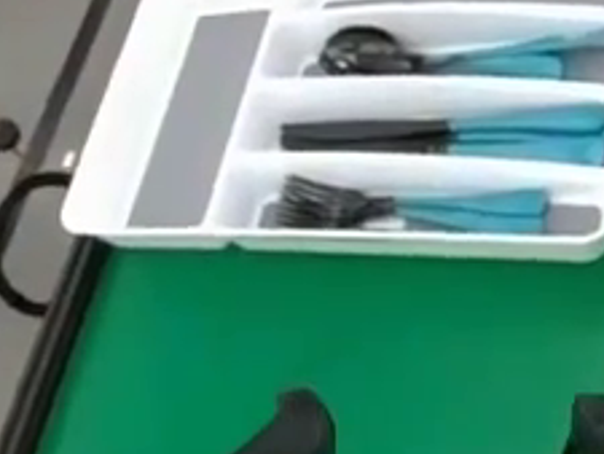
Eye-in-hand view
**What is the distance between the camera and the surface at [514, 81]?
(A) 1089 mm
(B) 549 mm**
(B) 549 mm

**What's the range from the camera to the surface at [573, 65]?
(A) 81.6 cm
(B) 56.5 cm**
(B) 56.5 cm

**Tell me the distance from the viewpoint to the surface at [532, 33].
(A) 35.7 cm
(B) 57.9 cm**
(B) 57.9 cm

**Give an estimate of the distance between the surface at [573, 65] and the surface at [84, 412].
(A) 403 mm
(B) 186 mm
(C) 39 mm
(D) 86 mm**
(A) 403 mm

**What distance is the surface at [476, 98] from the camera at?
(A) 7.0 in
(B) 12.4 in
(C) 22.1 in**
(C) 22.1 in

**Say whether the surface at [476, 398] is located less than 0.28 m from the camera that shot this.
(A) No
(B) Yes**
(A) No

